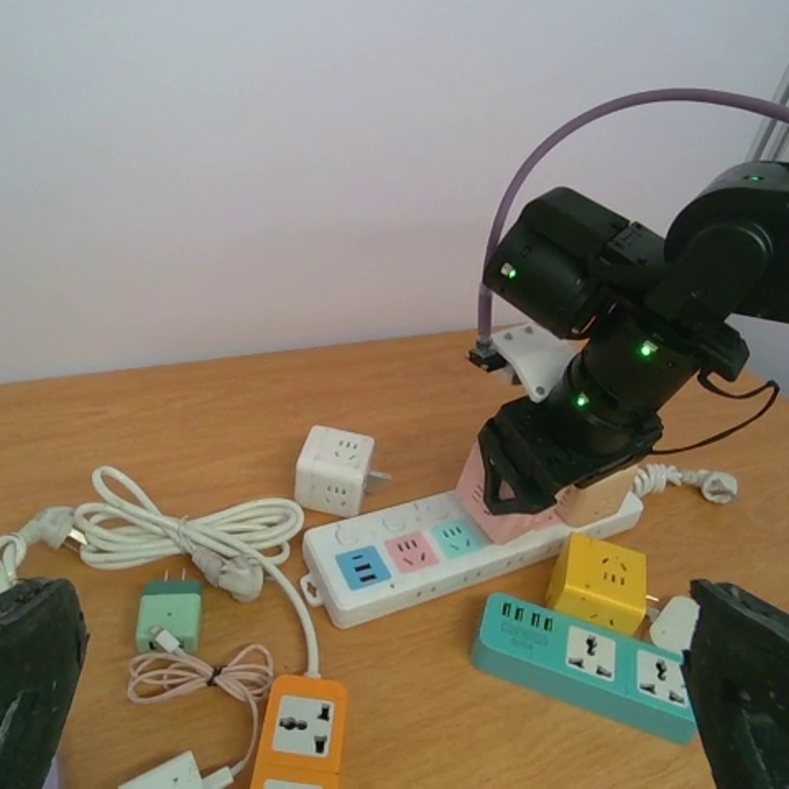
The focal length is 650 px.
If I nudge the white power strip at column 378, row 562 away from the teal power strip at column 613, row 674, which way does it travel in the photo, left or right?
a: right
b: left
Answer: b: left
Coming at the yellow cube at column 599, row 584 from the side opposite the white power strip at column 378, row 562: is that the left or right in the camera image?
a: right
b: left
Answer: a: right
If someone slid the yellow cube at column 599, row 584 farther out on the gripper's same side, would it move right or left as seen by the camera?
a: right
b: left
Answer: a: right
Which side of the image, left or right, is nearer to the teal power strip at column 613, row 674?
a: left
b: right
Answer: b: right
